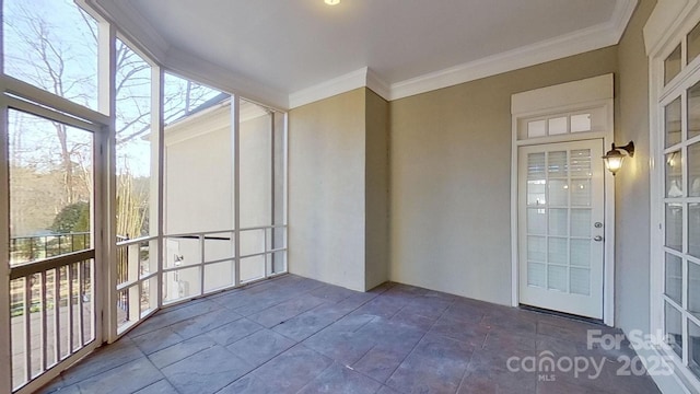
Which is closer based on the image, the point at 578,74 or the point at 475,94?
the point at 578,74

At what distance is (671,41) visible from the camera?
167 cm

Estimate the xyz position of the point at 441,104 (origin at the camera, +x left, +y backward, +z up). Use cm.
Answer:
(-127, -374, 128)

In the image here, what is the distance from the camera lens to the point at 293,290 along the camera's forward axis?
382cm

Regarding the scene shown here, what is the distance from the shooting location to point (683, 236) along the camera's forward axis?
1603 millimetres

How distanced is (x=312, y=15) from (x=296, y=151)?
2.26 metres

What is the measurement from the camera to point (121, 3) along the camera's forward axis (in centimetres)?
240

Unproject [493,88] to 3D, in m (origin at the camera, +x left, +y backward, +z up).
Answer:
(-1.79, -3.36, 1.36)

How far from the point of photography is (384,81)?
4.01 meters

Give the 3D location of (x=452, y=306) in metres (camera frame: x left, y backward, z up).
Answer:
(-1.23, -3.24, -1.32)

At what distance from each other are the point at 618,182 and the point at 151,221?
5022 millimetres

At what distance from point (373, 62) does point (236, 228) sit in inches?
118

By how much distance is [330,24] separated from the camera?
108 inches

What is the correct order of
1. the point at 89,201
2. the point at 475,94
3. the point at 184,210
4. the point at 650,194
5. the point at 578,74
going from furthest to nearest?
the point at 184,210 → the point at 475,94 → the point at 578,74 → the point at 89,201 → the point at 650,194

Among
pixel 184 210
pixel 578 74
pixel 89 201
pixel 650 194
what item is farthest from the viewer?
pixel 184 210

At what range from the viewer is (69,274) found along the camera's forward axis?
2.18 m

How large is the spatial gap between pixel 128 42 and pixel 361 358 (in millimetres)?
3690

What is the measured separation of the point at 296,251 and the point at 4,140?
3398 millimetres

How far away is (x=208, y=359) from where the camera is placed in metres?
2.20

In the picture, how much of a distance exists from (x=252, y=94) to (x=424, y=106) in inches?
103

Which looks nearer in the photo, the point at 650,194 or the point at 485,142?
the point at 650,194

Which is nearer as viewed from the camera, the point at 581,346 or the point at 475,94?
the point at 581,346

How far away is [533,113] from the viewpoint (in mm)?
3102
